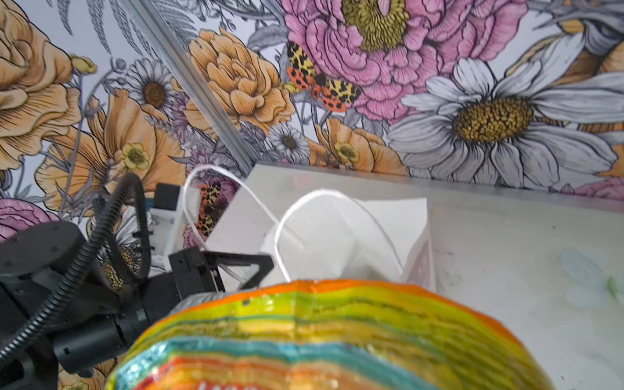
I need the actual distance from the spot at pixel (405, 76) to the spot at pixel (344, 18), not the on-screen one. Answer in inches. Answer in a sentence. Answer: The vector from the spot at pixel (405, 76) to the spot at pixel (344, 18) has a length of 4.9 inches.
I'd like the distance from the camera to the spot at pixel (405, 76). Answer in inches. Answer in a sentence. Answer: The spot at pixel (405, 76) lies at roughly 19.6 inches from the camera.
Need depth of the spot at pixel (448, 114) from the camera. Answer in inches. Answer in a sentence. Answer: Along the camera's viewing axis, the spot at pixel (448, 114) is 20.2 inches out.
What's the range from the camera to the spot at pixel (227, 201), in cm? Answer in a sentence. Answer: The camera is separated from the spot at pixel (227, 201) by 87.8 centimeters.
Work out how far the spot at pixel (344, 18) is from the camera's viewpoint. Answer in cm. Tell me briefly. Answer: The depth of the spot at pixel (344, 18) is 47.4 centimeters.
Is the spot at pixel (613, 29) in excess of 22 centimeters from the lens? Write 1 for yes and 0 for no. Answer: 1
